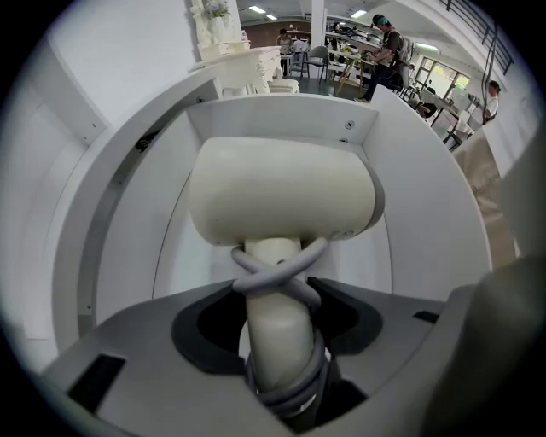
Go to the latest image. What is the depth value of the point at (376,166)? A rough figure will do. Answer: Around 14 cm.
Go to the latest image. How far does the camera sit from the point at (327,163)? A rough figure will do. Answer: Around 6 cm.
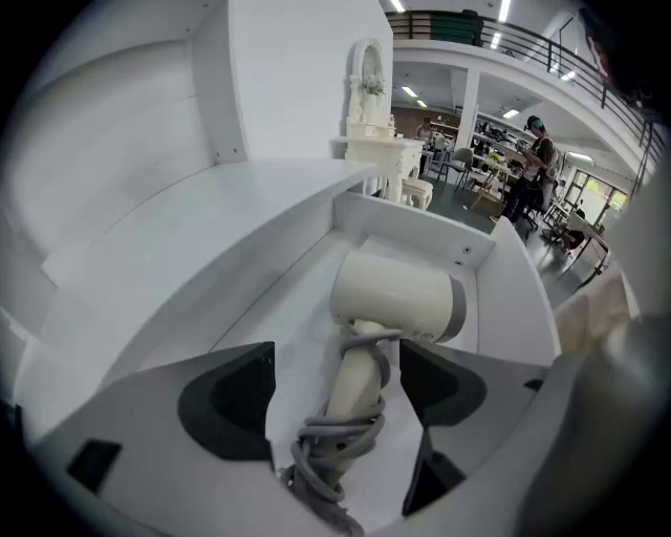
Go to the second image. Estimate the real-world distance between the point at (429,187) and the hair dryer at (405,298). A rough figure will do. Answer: Around 151 cm.
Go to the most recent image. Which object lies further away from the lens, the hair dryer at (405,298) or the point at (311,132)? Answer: The point at (311,132).
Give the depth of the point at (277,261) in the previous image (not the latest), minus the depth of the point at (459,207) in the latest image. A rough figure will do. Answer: -188 cm.
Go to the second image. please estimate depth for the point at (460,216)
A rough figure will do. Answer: Around 174 cm.
